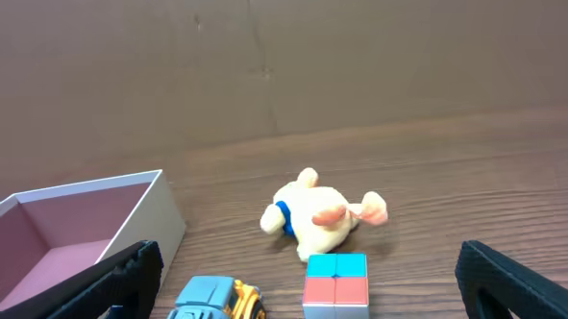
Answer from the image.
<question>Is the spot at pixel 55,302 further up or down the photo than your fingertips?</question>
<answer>In the photo, the spot at pixel 55,302 appears further down.</answer>
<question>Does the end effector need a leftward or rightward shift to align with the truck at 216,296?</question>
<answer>Easy: left.</answer>
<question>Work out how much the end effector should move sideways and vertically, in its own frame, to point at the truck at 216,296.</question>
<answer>Move the gripper 6.6 centimetres to the left and 12.8 centimetres down.</answer>
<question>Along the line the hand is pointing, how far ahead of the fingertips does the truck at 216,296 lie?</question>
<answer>Around 9.2 centimetres to go.</answer>
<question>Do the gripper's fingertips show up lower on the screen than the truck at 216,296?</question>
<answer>No.</answer>
